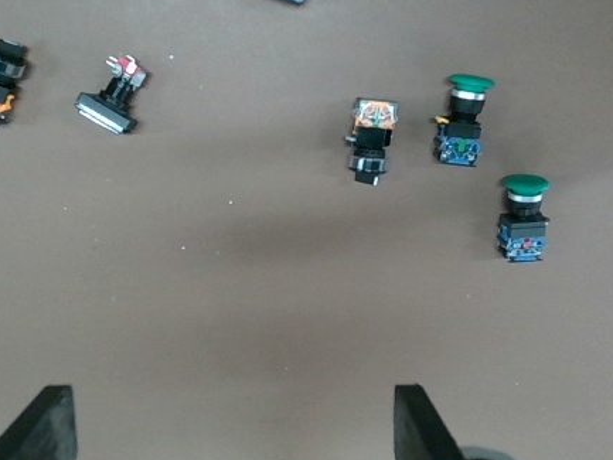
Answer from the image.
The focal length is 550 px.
How much is the distance from the spot at pixel (x=57, y=71) to the spot at pixel (x=68, y=351) in inches? Approx. 11.5 inches
For this image, determine the depth of the spot at pixel (x=68, y=351). (Unit: inches) Approx. 22.6 inches
Estimate depth: the spot at pixel (x=57, y=71). (Unit: inches) Approx. 19.0 inches
I'd like the distance from the camera to the spot at pixel (x=215, y=109). (Unit: inches) Approx. 19.7 inches
I need to know: is the spot at pixel (x=119, y=152) over 30 inches from the camera? No
At what distance from the camera does the spot at pixel (x=408, y=7) appear in inches? Approx. 18.8 inches
